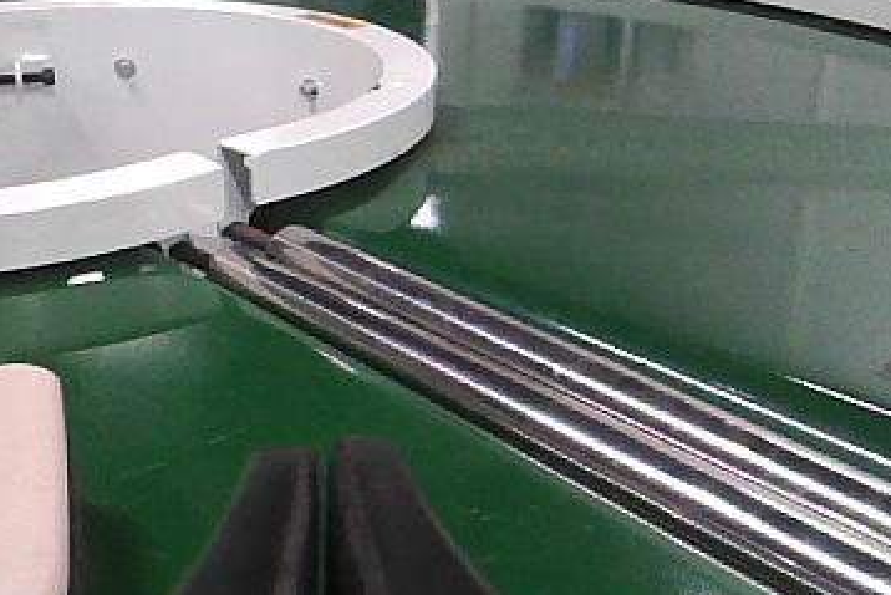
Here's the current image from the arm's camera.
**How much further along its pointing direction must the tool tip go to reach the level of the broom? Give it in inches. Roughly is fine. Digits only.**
7

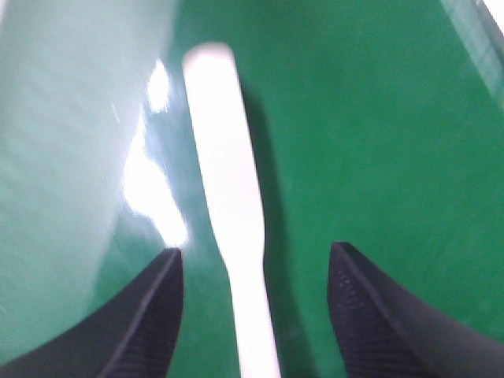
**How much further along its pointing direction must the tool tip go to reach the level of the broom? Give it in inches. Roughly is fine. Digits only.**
6

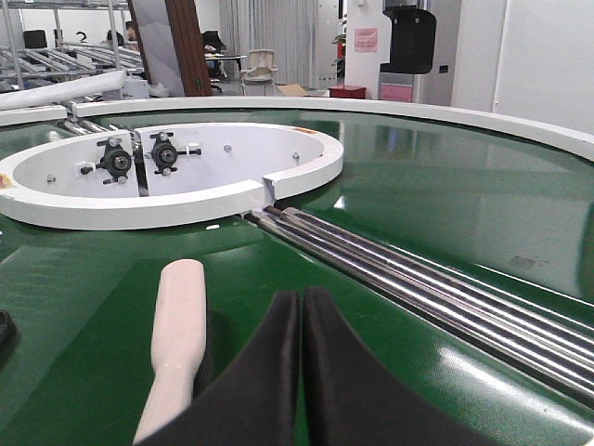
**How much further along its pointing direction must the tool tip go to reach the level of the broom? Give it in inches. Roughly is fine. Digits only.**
7

